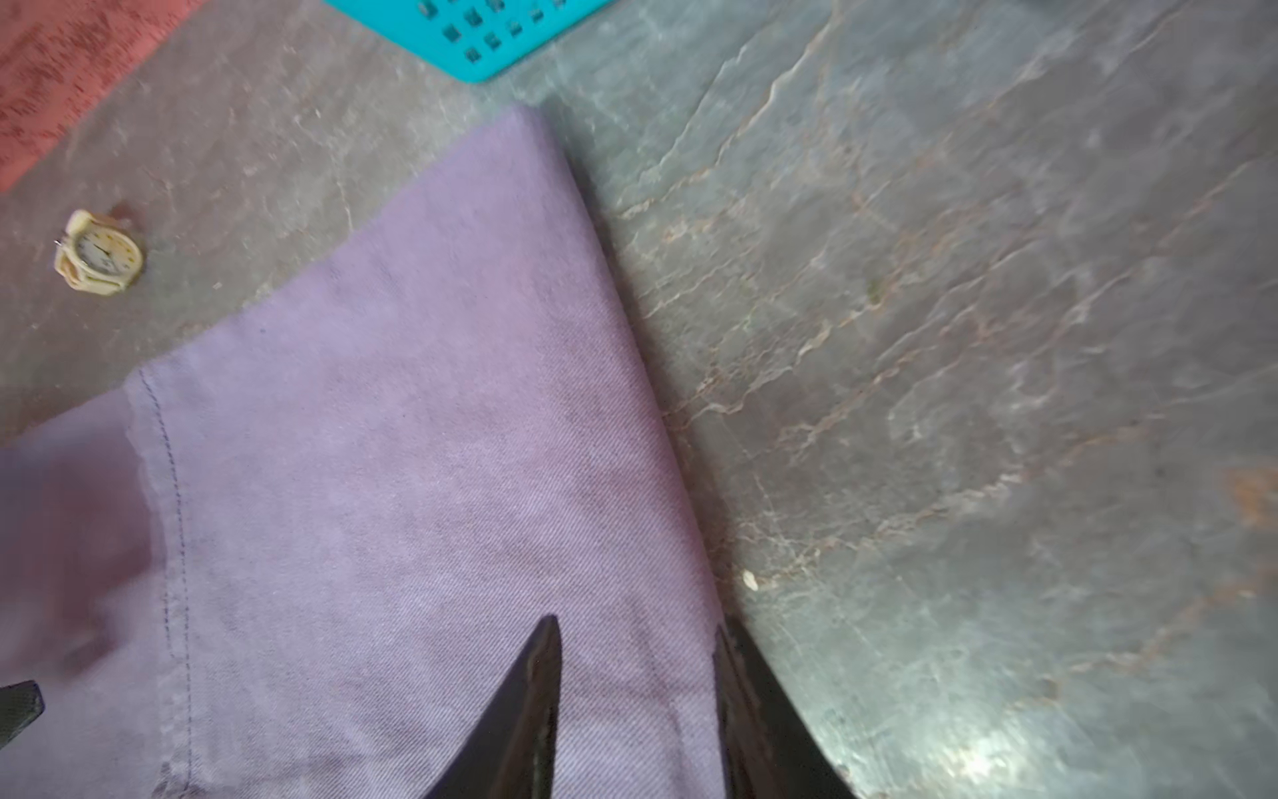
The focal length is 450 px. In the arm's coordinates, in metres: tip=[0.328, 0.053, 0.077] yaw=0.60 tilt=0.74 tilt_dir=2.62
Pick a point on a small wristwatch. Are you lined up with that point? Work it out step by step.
Small wristwatch: at (100, 252)
Where the gripper would land if lowered straight down: (684, 590)
Offset right in the picture ≈ -0.365 m
Offset up in the picture ≈ 0.162 m
Picture right, in the arm's axes = (cos(yaw), sin(yaw)) = (cos(0.60), sin(0.60)) = (0.825, 0.565)
Picture up, in the arm's axes = (-sin(yaw), cos(yaw)) = (-0.565, 0.825)
Move = offset right × picture right + offset up × picture up = -0.365 × (0.825, 0.565) + 0.162 × (-0.565, 0.825) = (-0.393, -0.073) m
Target = tip + move = (0.328, 0.053) + (-0.393, -0.073) = (-0.065, -0.020) m
Distance to move = √((-0.393)² + (-0.073)²) = 0.400 m
Lined up (within 0.02 m)? 0.400 ≥ 0.02, so no
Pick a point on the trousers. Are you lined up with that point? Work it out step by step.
Trousers: at (415, 450)
Where the gripper would land if lowered straight down: (684, 590)
Offset right in the picture ≈ -0.105 m
Offset up in the picture ≈ 0.041 m
Picture right, in the arm's axes = (cos(yaw), sin(yaw)) = (cos(0.60), sin(0.60)) = (0.825, 0.565)
Picture up, in the arm's axes = (-sin(yaw), cos(yaw)) = (-0.565, 0.825)
Move = offset right × picture right + offset up × picture up = -0.105 × (0.825, 0.565) + 0.041 × (-0.565, 0.825) = (-0.110, -0.025) m
Target = tip + move = (0.328, 0.053) + (-0.110, -0.025) = (0.218, 0.028) m
Distance to move = √((-0.110)² + (-0.025)²) = 0.113 m
Lined up (within 0.02 m)? 0.113 ≥ 0.02, so no
